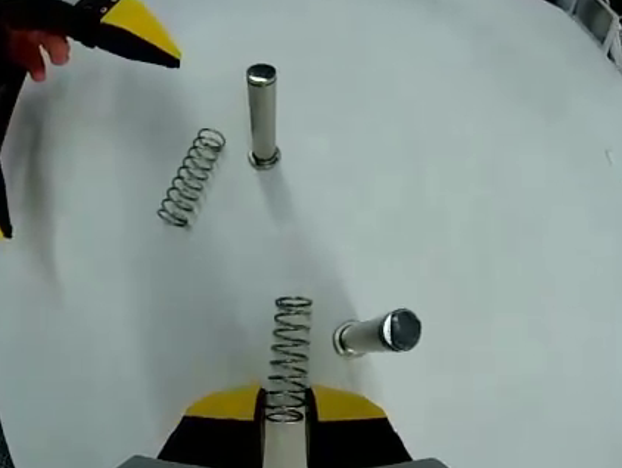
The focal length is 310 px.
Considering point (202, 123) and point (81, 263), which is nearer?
point (81, 263)

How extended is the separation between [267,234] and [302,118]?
0.249ft

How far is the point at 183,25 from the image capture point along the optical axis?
211 mm

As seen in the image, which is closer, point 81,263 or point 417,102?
point 81,263

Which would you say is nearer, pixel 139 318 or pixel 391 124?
pixel 139 318

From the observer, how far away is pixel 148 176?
150 mm

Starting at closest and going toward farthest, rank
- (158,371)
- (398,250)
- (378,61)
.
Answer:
(158,371) → (398,250) → (378,61)

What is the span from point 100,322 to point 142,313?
2.3cm

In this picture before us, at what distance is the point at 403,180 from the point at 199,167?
0.360 feet

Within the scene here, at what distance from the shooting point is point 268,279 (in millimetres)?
136

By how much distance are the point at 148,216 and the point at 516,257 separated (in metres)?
0.206

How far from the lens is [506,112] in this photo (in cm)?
20.9

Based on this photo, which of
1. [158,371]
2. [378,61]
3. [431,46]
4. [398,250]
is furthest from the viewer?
[431,46]

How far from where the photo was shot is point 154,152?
15.7 centimetres

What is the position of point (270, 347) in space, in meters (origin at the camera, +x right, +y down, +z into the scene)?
(-0.016, 0.048, 0.125)

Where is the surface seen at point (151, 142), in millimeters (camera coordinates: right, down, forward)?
(-91, -55, 159)

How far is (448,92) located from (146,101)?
216 millimetres

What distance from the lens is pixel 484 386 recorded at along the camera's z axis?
12.7 cm

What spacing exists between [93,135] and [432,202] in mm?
211

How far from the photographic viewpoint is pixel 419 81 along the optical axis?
20.4 centimetres

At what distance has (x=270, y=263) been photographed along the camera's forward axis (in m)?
0.139

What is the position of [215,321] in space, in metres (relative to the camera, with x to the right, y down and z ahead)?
(-0.041, 0.038, 0.127)

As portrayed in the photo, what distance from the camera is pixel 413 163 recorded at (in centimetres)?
17.1
